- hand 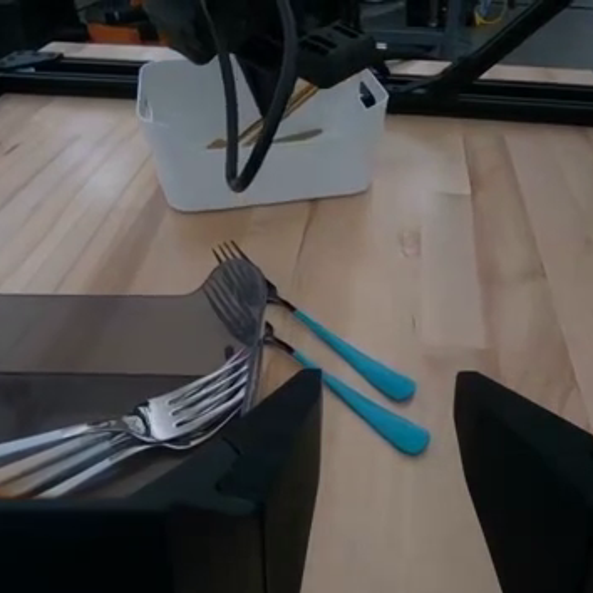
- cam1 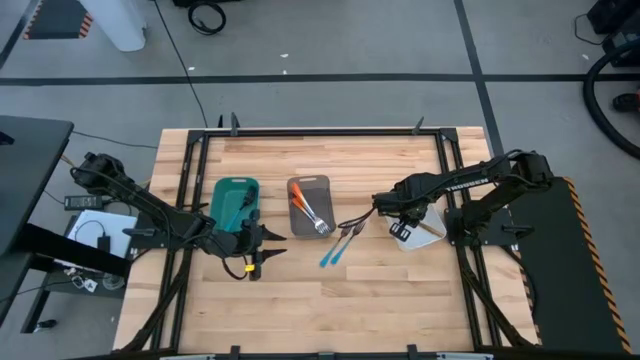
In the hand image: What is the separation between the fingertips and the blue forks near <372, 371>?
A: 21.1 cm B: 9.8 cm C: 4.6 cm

A

